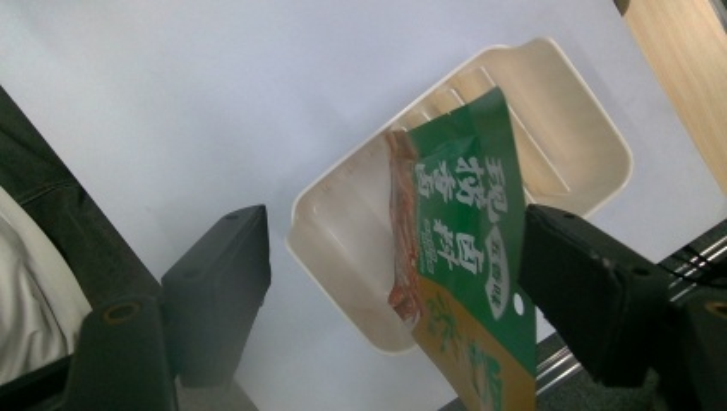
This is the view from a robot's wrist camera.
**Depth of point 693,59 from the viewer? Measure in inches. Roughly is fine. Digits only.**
14

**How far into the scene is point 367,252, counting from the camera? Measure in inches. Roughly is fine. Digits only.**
14

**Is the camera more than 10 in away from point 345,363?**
yes

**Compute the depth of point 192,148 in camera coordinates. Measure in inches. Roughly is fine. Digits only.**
14

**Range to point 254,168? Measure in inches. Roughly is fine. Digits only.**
14

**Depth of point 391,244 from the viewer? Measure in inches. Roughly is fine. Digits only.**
14

